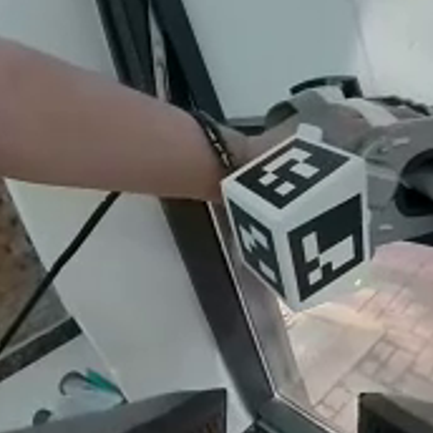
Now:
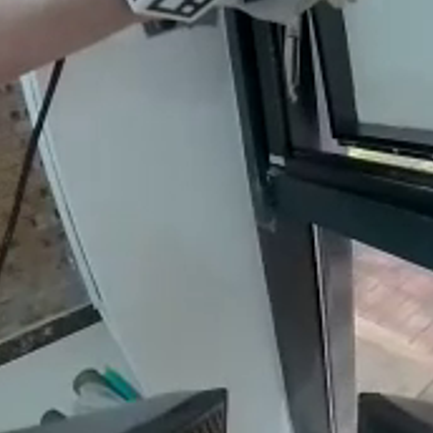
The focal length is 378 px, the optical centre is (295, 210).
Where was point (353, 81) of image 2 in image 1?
[215, 93]
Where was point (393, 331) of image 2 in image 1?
[342, 304]
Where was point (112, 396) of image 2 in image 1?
[94, 391]
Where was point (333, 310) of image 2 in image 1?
[243, 273]
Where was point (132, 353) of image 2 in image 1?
[79, 313]
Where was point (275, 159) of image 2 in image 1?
hidden
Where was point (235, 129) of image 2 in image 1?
hidden
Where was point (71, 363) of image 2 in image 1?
[56, 370]
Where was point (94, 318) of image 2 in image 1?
[74, 331]
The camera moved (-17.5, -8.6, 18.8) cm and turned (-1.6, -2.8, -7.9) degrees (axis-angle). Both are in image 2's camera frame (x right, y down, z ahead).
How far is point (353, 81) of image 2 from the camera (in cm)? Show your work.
Match in image 1: (215, 93)
Lens distortion: too large to triangulate
Depth by eye ≈ 53.8 cm
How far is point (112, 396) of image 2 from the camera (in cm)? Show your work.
Match in image 1: (94, 391)
Lens distortion: too large to triangulate
Depth by eye ≈ 110.1 cm
